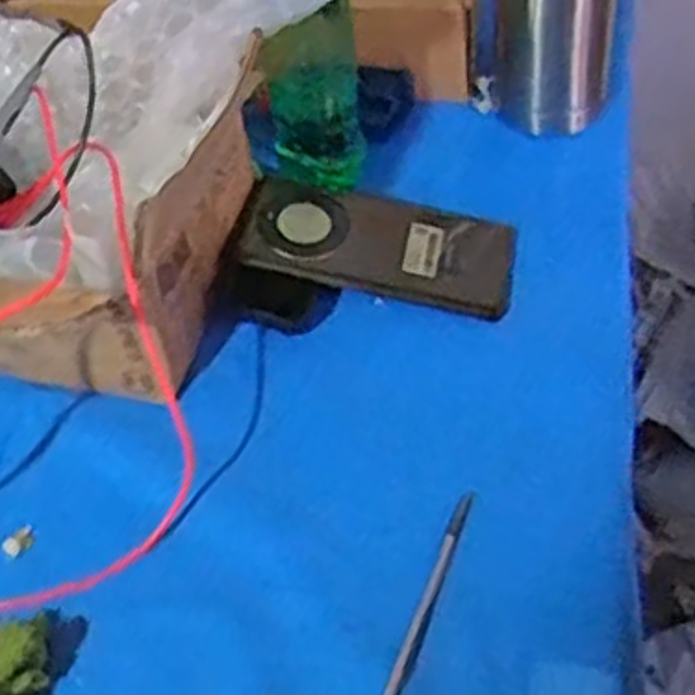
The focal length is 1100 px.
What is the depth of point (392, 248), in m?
0.674
